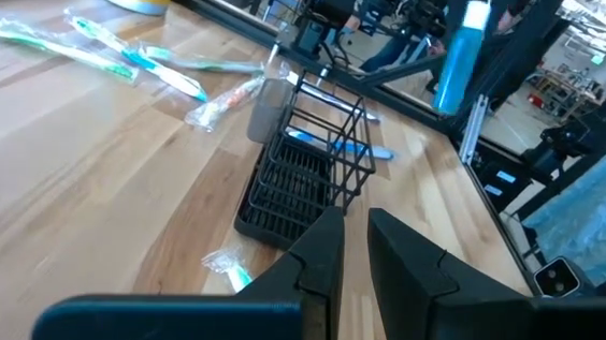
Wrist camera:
The range from the camera to the spot at pixel x=189, y=264 is 0.25 meters.
Of the spot at pixel x=246, y=150 and the spot at pixel x=490, y=72, the one with the larger depth is the spot at pixel x=490, y=72.
The range from the camera to the spot at pixel x=159, y=117 is 0.37 meters.
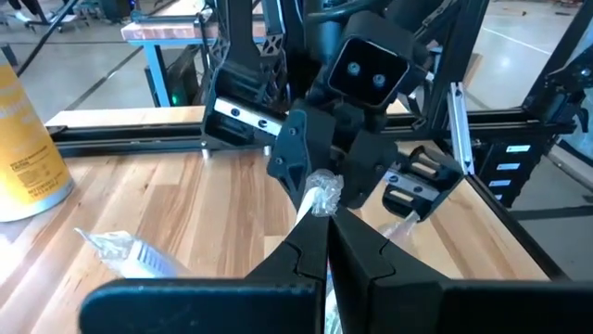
The range from the camera to the spot at pixel x=56, y=109 is 2.55 meters.
Of the spot at pixel x=377, y=189 and the spot at pixel x=398, y=201, the one with the larger depth is the spot at pixel x=377, y=189.
The range from the camera to the spot at pixel x=154, y=186 is 0.46 meters.
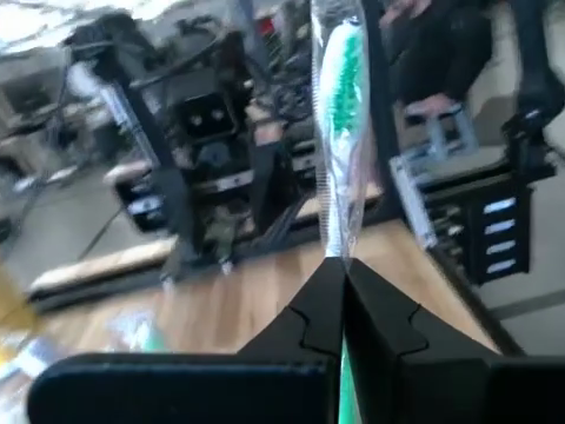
The range from the camera to the spot at pixel x=397, y=156 is 0.60 meters.
Of the spot at pixel x=218, y=58 and the spot at pixel x=542, y=256, the one with the larger depth is the spot at pixel x=542, y=256.
The range from the camera to the spot at pixel x=90, y=231 is 3.71 meters.
